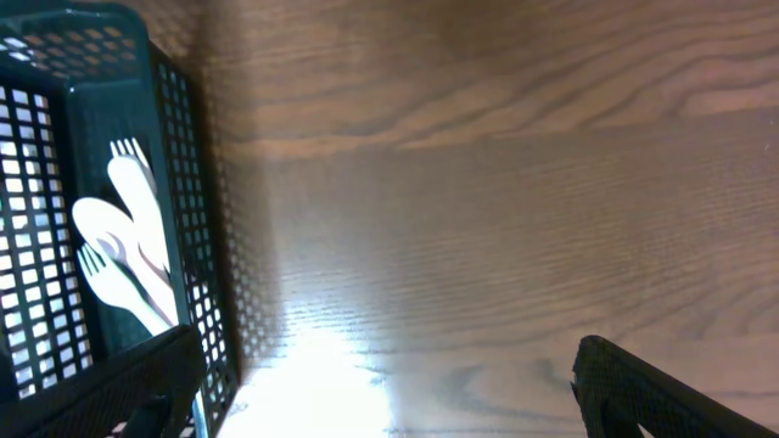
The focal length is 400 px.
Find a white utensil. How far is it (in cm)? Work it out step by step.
Pixel: (112, 286)
Endpoints: (107, 303), (131, 282)
Span in the image = sqrt((131 - 107)^2 + (303 - 282)^2) = 32 px
Real span: about 2.4 cm
Distance from the camera = focal length * real span / span in the image = 400 * 2.4 / 32 = 30.0 cm
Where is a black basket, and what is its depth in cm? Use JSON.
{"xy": [95, 90], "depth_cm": 30.2}
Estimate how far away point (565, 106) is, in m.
0.306
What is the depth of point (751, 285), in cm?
31.2
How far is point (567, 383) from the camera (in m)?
0.319
